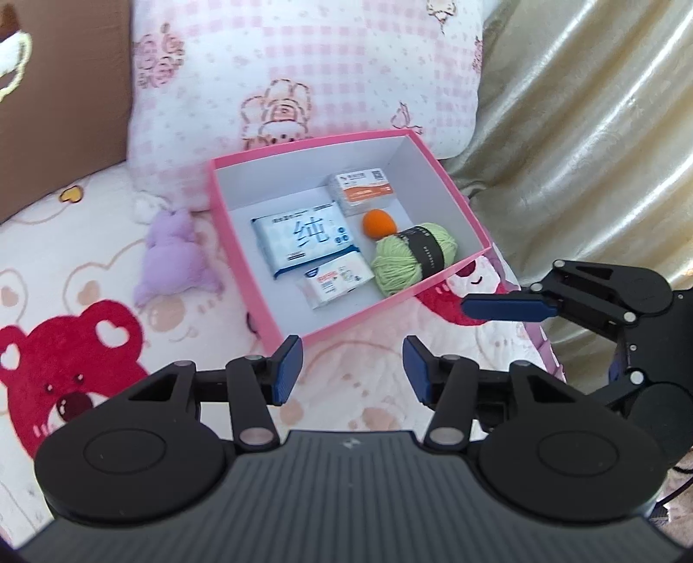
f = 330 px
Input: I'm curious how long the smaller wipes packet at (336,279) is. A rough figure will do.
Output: 9 cm
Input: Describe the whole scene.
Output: An open box with a pink rim sits on a bed with a bear-print cover, holding a few small packages, an orange ball and a bundle of green yarn. A purple plush toy lies to the left of the box, and a pink and white patterned pillow is behind it. Black gripper parts fill the bottom of the view, with another black gripper reaching in from the right near a shiny, pale curtain-like fabric.
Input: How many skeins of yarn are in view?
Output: There is one skein of yarn.
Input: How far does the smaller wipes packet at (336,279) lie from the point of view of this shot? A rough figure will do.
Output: 39 cm
